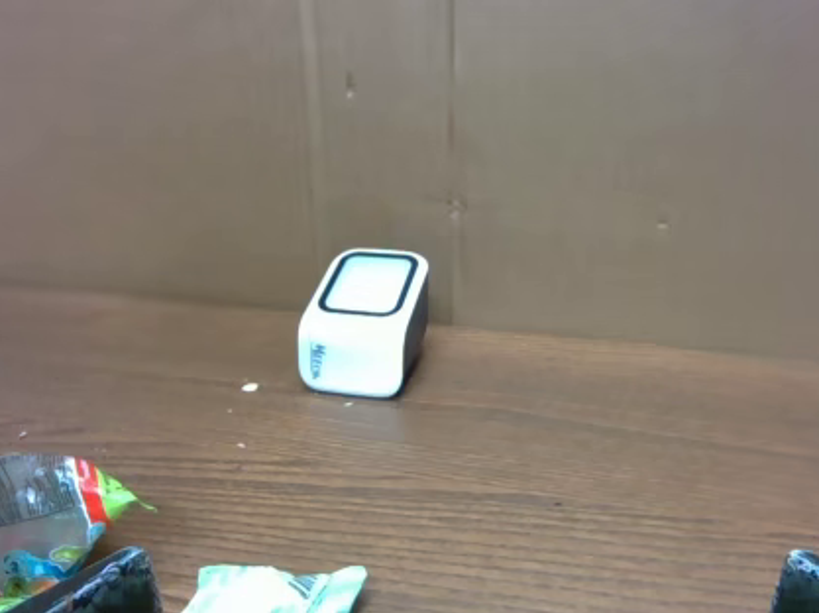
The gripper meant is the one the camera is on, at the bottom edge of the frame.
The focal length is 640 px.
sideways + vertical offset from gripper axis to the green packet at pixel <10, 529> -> left 22.1 centimetres, down 13.6 centimetres
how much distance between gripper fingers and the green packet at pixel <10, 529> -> 31.1 centimetres
